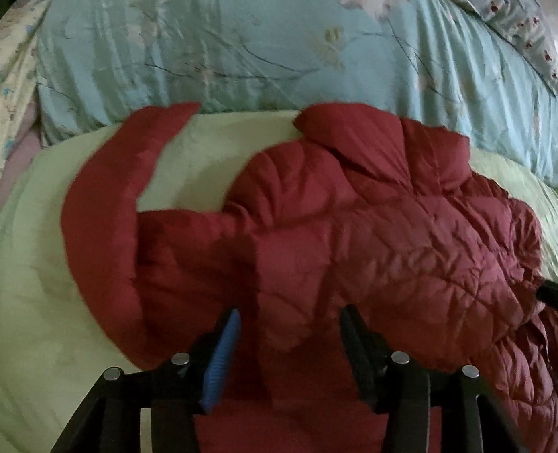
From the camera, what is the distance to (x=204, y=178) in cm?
29.8

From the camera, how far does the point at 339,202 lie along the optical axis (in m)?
0.230

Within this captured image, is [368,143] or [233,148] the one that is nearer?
[368,143]

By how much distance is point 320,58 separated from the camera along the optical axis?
29.8 centimetres

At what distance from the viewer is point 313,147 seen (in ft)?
0.852

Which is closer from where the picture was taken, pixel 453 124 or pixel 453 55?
pixel 453 55

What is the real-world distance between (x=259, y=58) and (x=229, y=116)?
0.355 feet

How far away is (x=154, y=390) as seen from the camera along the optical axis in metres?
0.057

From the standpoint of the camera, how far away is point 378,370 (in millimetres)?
68

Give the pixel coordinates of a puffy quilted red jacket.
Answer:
[366, 234]

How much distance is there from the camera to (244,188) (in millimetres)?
229

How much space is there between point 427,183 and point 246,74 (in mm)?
306

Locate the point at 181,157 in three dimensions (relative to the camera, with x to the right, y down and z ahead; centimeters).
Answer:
(-13.5, -9.7, 32.2)

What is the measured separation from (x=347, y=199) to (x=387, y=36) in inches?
9.38

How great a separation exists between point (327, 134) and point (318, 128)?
1.4 cm

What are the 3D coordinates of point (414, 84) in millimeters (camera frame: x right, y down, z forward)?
(191, -208, 278)

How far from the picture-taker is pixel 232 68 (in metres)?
0.332

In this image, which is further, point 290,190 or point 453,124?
point 453,124
